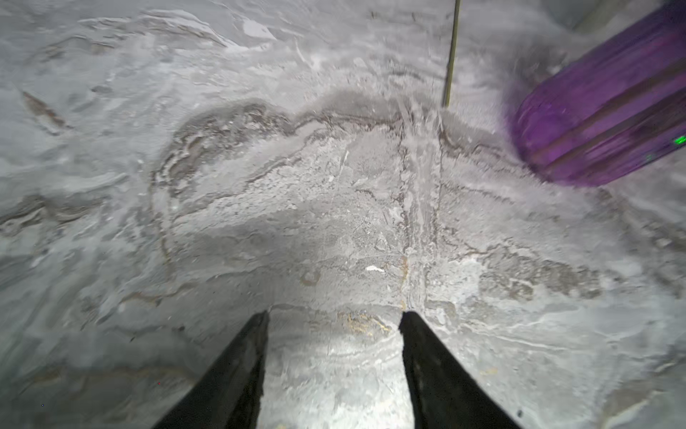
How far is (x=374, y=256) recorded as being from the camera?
19.3 cm

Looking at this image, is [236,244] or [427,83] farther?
[427,83]

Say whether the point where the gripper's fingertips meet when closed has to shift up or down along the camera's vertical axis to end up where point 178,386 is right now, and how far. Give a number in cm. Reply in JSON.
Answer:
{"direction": "down", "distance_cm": 5.8}

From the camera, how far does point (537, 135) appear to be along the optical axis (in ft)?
0.74

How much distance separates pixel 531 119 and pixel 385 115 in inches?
5.47

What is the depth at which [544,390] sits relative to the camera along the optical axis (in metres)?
0.18

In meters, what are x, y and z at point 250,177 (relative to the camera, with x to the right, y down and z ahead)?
(-0.071, -0.017, 0.197)

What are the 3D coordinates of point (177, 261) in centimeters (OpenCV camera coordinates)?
(-11.4, 4.1, 17.0)

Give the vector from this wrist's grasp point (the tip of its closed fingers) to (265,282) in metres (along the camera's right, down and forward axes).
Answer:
(-0.052, 0.005, 0.081)

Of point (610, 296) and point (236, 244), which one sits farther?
point (610, 296)

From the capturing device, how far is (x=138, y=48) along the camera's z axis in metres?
0.22

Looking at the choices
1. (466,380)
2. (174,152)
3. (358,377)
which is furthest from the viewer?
(174,152)

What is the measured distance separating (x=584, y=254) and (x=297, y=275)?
26.4cm

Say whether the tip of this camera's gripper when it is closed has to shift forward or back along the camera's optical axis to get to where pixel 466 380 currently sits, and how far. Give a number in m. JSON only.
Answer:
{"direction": "back", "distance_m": 0.033}

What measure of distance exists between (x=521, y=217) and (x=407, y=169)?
11.5 centimetres

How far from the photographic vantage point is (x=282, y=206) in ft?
0.64

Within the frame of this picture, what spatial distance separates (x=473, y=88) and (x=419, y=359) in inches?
10.96

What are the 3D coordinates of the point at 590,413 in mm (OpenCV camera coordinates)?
(191, 150, 181)

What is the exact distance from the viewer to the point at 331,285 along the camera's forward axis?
18.1 centimetres

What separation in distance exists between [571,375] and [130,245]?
0.34m

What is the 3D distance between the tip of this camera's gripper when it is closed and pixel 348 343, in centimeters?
8.9

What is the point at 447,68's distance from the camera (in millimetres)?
270

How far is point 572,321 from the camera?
201mm

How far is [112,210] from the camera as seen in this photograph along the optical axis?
0.17 metres

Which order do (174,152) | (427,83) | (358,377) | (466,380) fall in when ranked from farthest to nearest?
(427,83) > (174,152) > (358,377) > (466,380)

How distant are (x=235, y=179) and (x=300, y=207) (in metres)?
0.06

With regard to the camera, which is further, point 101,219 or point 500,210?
point 500,210
